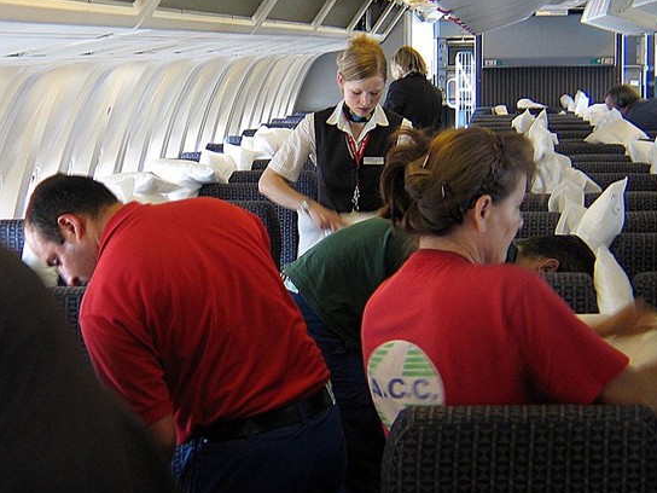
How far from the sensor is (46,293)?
7.81ft

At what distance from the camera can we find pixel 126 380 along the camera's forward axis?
8.63ft

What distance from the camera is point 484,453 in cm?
220

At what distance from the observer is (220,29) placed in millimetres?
6811

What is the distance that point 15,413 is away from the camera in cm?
224

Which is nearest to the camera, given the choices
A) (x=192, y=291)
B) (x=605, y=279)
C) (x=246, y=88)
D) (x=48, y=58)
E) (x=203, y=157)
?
(x=192, y=291)

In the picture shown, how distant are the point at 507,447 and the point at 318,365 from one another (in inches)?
34.0

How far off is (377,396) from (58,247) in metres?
0.90

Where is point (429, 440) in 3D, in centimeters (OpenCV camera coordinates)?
(19, 36, 219)

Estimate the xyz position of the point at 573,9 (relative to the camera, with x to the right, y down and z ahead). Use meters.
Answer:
(3.78, -3.68, 18.34)

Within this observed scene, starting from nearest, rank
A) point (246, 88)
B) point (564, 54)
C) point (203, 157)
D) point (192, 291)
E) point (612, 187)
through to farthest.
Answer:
point (192, 291), point (612, 187), point (203, 157), point (246, 88), point (564, 54)

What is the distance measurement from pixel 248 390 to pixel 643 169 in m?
5.44

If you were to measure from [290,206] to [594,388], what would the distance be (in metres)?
2.84

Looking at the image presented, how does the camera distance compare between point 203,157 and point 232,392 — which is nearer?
point 232,392

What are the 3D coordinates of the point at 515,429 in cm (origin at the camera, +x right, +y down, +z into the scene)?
(35, 34, 220)

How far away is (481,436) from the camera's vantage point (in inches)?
86.3

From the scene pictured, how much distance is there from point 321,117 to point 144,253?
262cm

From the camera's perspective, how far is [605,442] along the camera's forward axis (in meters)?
2.19

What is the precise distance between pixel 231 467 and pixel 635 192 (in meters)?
3.75

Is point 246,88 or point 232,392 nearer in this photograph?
point 232,392

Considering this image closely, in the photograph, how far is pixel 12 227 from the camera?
488cm

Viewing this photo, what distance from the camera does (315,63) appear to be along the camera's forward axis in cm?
1966
